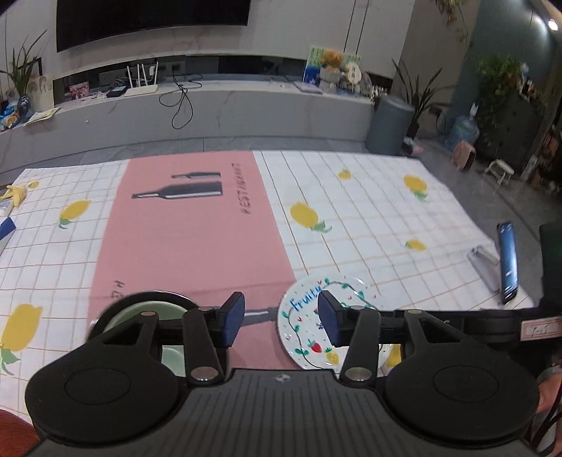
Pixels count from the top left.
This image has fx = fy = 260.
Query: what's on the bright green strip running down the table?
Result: The strip is pink, not green, and it has dark utensil shapes on it.
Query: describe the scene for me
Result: A black gripper reaches over a table with a lemon-patterned cloth and a pink strip down the middle. A decorated white plate and a dark-rimmed round container sit on the table. Behind it are a low white ledge with assorted items, a dark screen on the wall and some plants.
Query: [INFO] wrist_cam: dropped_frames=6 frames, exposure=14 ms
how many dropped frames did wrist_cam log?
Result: The log shows 6 dropped frames.
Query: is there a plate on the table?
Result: Yes, there is.
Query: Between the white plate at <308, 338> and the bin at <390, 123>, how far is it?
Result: 156.8cm.
